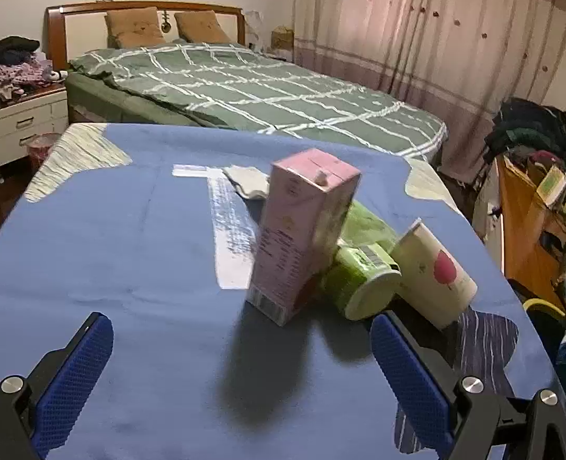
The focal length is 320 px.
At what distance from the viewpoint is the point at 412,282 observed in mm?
260

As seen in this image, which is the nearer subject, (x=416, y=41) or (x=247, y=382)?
(x=247, y=382)

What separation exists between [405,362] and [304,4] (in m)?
3.858

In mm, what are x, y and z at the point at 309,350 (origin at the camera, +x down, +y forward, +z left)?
(92, 235, -22)

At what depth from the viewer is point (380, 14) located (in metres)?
2.618

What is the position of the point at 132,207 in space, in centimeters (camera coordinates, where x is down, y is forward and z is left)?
(-2.5, 32.1, 16.2)

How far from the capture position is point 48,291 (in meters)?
0.212

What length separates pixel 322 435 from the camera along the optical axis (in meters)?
0.181

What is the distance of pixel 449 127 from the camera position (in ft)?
8.826

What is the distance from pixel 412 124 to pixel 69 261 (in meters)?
1.844

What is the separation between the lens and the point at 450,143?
107.67 inches

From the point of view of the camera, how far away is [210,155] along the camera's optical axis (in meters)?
0.442

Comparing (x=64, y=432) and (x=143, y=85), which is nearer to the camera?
(x=64, y=432)

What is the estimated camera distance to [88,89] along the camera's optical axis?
56.91 inches

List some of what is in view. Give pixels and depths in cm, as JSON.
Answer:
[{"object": "white paper cup", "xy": [433, 275], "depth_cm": 25.0}, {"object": "green cup", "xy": [360, 272], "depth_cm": 23.4}, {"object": "pink carton", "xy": [300, 235], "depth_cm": 19.7}]

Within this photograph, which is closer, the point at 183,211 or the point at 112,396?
the point at 112,396

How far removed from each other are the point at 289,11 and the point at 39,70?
2.834 metres

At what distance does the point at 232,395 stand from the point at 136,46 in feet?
7.739
